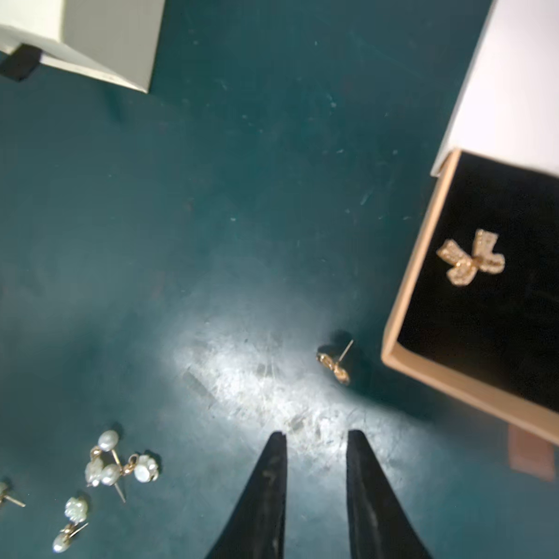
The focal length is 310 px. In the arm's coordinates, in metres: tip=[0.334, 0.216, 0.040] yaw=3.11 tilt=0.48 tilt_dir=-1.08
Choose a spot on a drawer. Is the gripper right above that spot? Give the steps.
Drawer: pixel (532, 414)
Spot straight below the gripper: (335, 406)
Error right in the picture ≈ 0.056 m
Error up in the picture ≈ 0.019 m (as if seen from straight overhead; perspective puts the point's pixel below the landing spot)
Picture right, in the arm's axes = (cos(yaw), sin(yaw)) = (cos(3.11), sin(3.11)) = (-1.000, 0.032)
Picture up, in the arm's axes = (-sin(yaw), cos(yaw)) = (-0.032, -1.000)
Move = error right × picture right + error up × picture up = 0.056 × (-1.000, 0.032) + 0.019 × (-0.032, -1.000) = (-0.057, -0.017) m
Target = tip + move = (0.334, 0.216) + (-0.057, -0.017) = (0.277, 0.199) m
Length of the move = √((-0.057)² + (-0.017)²) = 0.059 m
Lined up (within 0.02 m)? 0.059 ≥ 0.02, so no
